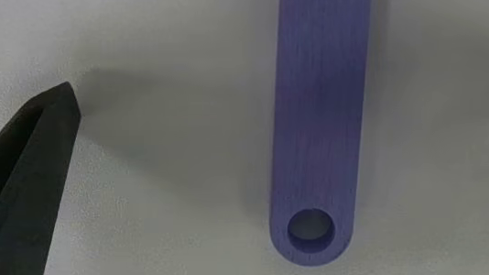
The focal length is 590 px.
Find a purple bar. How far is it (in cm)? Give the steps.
Location: (325, 40)
Endpoints: (277, 41), (368, 46)
Apparent size = √((368 - 277)² + (46 - 41)²) = 91 px
Physical size ≈ 1.8 cm
Depth = focal length × physical size / apparent size = 590 × 1.8 / 91 = 11.7 cm
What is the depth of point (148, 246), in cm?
13.6
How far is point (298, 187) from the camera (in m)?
0.124
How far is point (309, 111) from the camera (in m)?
0.120
